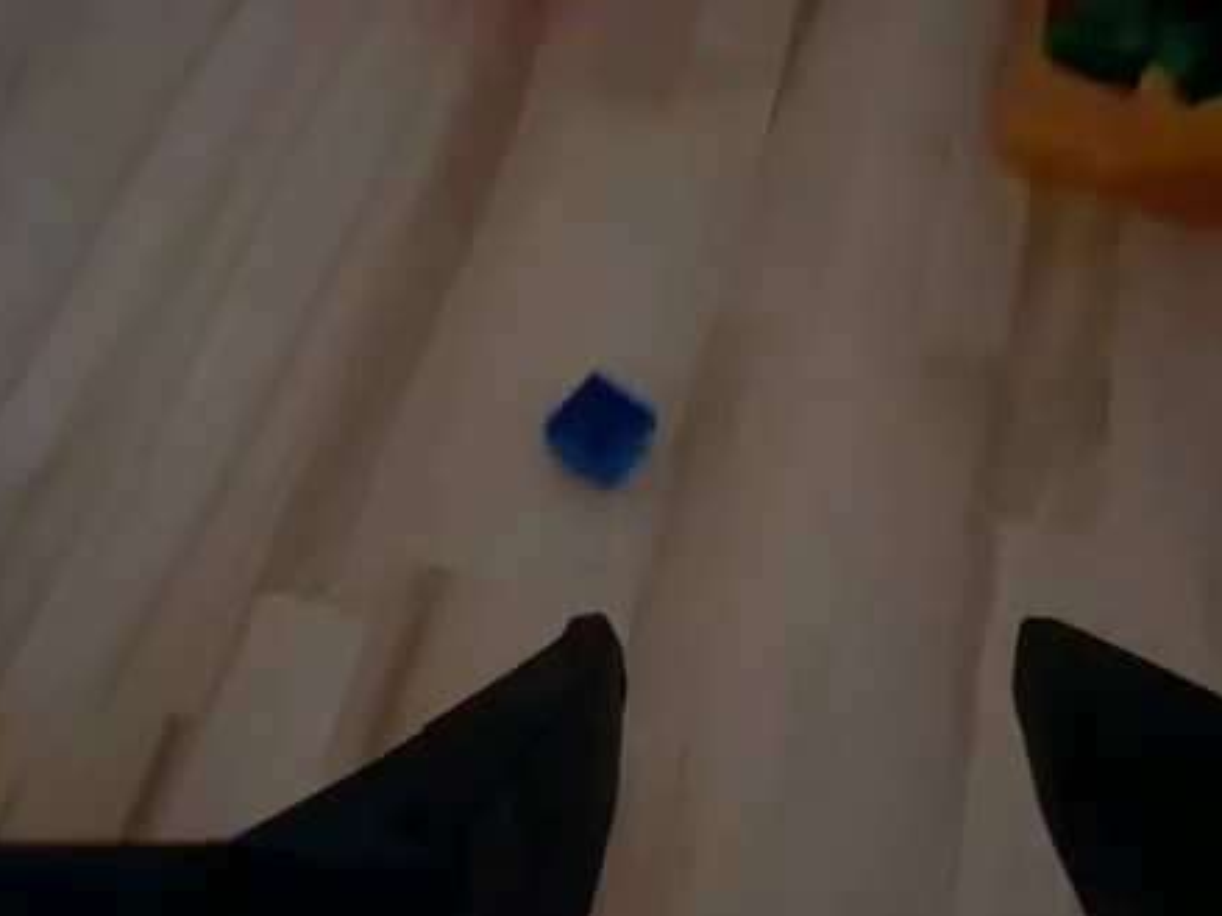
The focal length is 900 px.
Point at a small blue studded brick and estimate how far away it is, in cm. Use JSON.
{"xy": [602, 427], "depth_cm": 35.2}
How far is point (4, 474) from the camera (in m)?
0.33
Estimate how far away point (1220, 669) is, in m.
0.37
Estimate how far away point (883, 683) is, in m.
0.35
